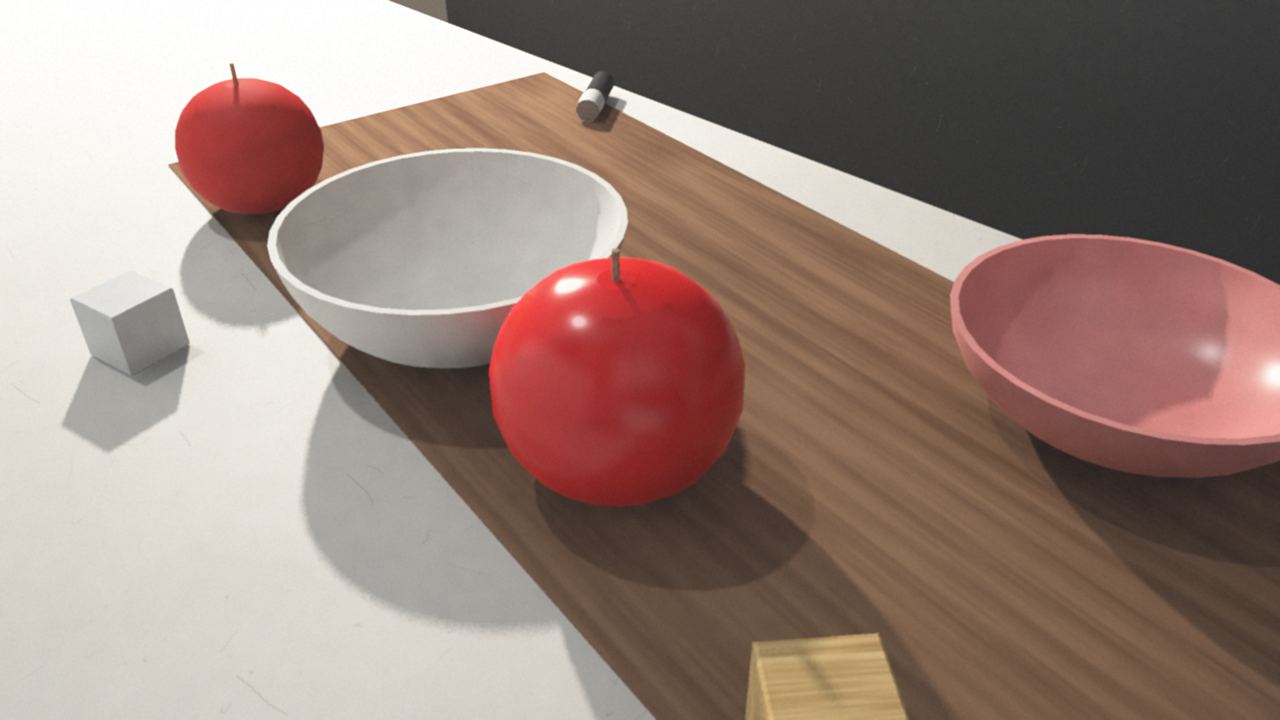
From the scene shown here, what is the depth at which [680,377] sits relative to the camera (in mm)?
302

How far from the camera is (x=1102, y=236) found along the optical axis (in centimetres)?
41.7

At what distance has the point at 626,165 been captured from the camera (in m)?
0.569

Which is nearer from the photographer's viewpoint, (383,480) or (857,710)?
(857,710)

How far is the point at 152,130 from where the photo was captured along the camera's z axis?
2.016 ft

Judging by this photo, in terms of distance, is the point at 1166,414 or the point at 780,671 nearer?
the point at 780,671

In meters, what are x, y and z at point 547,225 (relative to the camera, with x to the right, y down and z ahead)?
(-0.042, -0.061, 0.463)

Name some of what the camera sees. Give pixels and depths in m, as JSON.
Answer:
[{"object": "bowl", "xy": [1126, 352], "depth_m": 0.411}]

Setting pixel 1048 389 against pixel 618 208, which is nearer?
pixel 1048 389

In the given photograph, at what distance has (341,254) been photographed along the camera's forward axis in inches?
17.38

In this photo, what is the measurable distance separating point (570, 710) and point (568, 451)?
73mm

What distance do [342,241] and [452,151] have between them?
6.5cm

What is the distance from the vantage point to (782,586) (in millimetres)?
316

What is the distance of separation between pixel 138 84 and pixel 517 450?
507 mm

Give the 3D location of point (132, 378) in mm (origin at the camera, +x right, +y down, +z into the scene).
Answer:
(-202, 7, 408)

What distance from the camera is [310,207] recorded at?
1.412 feet

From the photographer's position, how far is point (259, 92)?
1.606 feet

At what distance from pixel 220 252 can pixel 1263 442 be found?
17.18 inches
